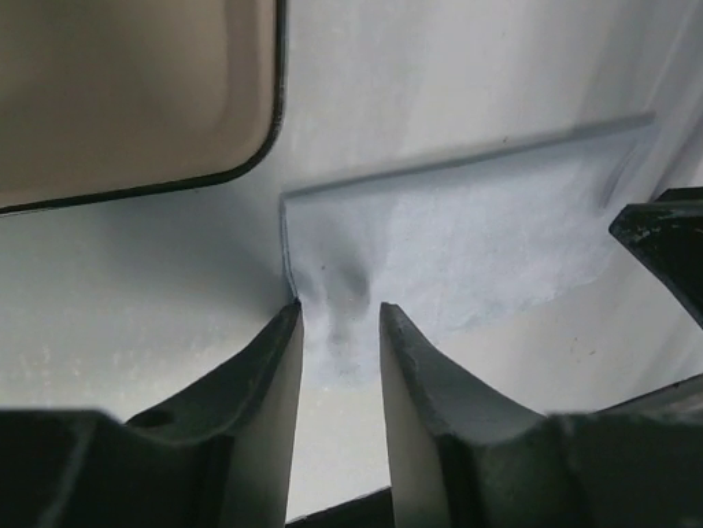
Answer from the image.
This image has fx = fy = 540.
What distance separates the spot at pixel (585, 122) from the camera in centimetres? Leave out the unit.
Answer:
16.8
Looking at this photo, what's the depth of the spot at pixel (70, 159) in centimetres? Leave out the unit.
Answer:
10.0
Say whether the spot at pixel (415, 284) sits closer to the lens than the spot at pixel (366, 51) does. Write 1 for yes and 0 for no.
Answer:
0
